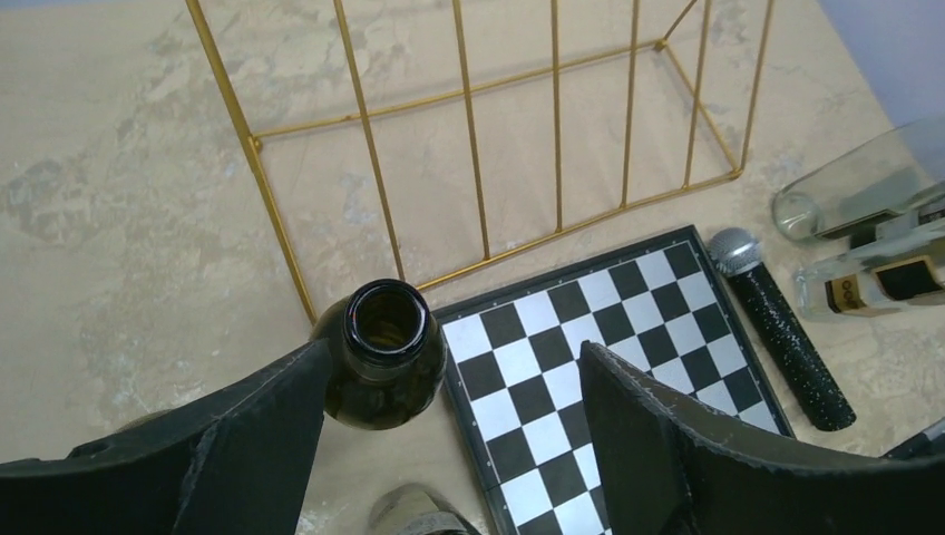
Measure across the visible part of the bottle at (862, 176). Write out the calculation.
Physical size ≈ 7.9 cm
Endpoints: (851, 151), (882, 222)
Apparent size = √((882 − 851)² + (222 − 151)²) = 77 px
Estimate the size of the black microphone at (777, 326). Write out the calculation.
Physical size ≈ 23.2 cm
Endpoints: (723, 230), (836, 430)
Apparent size = √((836 − 723)² + (430 − 230)²) = 230 px
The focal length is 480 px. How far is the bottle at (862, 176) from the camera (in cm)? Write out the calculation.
Distance from the camera = focal length × physical size / apparent size = 480 × 7.9 / 77 = 49.2 cm
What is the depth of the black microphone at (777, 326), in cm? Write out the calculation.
Distance from the camera = focal length × physical size / apparent size = 480 × 23.2 / 230 = 48.4 cm
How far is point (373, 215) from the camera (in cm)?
46.5
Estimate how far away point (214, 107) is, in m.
0.459
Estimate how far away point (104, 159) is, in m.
0.423
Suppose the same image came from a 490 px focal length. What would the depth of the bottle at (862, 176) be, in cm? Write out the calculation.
Distance from the camera = focal length × physical size / apparent size = 490 × 7.9 / 77 = 50.3 cm
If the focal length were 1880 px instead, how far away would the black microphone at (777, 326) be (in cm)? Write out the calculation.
Distance from the camera = focal length × physical size / apparent size = 1880 × 23.2 / 230 = 189.6 cm
